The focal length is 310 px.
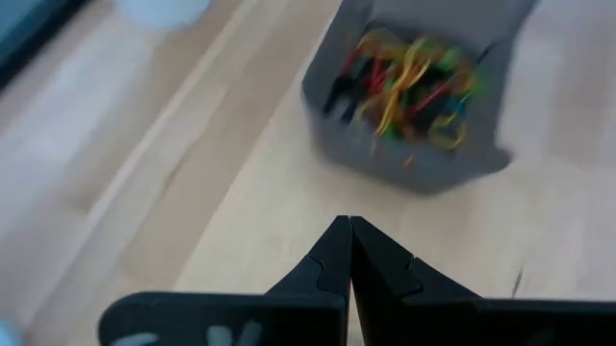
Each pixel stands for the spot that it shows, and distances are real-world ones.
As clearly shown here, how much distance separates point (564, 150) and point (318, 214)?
23.0cm

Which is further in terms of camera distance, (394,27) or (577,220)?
(394,27)

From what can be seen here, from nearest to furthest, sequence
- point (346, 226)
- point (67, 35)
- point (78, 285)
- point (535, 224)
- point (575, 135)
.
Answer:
point (346, 226) → point (78, 285) → point (535, 224) → point (575, 135) → point (67, 35)

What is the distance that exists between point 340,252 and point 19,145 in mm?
328

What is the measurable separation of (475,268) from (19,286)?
0.34m

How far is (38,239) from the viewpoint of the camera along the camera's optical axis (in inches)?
9.52

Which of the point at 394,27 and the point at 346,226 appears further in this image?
the point at 394,27

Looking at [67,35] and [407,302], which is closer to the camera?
[407,302]

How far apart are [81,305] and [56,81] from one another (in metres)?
0.21

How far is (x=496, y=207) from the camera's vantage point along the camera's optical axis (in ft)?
0.85

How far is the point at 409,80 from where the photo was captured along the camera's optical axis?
0.26 metres

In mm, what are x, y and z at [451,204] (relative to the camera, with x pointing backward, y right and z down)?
(-258, 117, 23)

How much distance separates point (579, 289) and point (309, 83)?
25.6 centimetres

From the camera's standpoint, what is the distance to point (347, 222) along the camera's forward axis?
0.10 metres

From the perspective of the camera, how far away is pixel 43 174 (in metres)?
0.26

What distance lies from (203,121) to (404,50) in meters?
0.19

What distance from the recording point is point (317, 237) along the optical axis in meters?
0.25

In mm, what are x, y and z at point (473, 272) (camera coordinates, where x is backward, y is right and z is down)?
(-239, 125, 74)

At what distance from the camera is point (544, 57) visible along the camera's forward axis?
0.31m

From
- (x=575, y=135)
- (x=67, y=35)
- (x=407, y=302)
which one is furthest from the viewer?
(x=67, y=35)

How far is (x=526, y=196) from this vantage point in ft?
0.86

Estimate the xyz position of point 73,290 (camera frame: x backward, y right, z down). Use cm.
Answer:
(-23.0, -17.7, 8.5)

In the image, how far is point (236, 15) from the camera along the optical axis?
32.5cm
